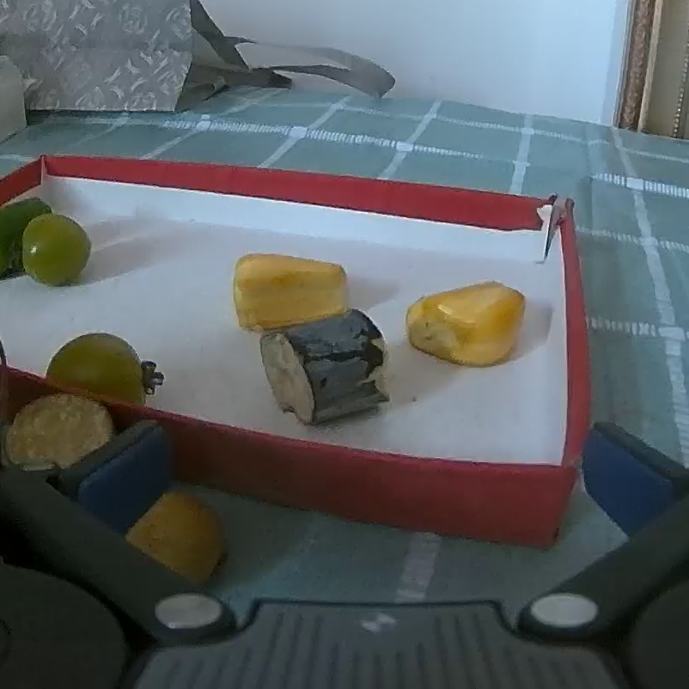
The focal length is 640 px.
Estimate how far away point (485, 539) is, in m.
0.178
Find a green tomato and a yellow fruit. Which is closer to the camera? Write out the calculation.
Green tomato: at (53, 240), depth ≈ 27.8 cm
Yellow fruit: at (469, 326), depth ≈ 24.3 cm
Depths: 24.3 < 27.8
Closer to the camera: yellow fruit
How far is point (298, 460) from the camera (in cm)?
17.3
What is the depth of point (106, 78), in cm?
55.0
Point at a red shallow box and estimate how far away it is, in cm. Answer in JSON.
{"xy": [464, 442], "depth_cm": 21.5}
